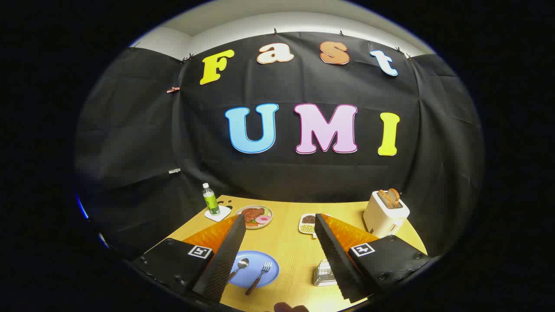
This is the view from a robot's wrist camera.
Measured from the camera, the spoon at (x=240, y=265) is 0.346 metres away.
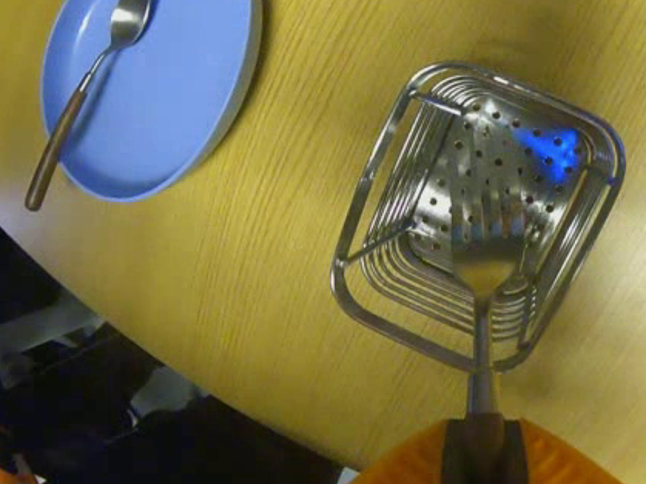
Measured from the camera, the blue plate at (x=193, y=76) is 0.303 metres away.
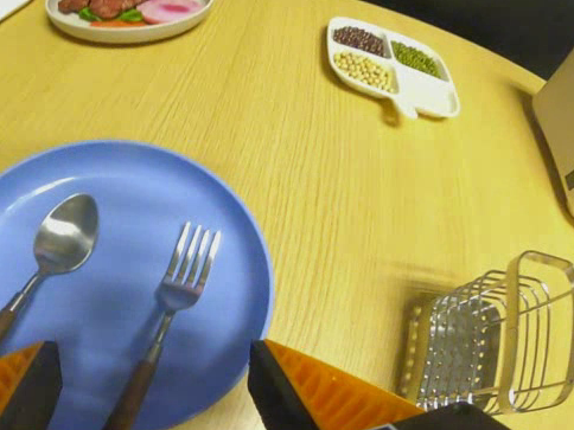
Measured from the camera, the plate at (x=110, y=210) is 0.235 metres away.
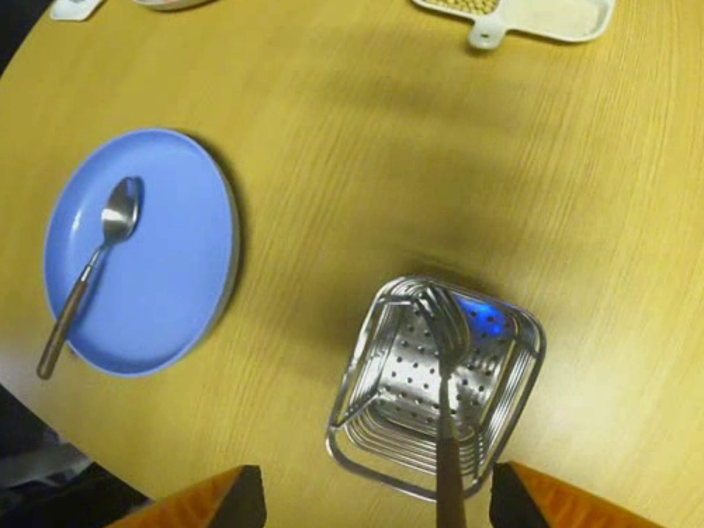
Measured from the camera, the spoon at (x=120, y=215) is 0.346 metres away.
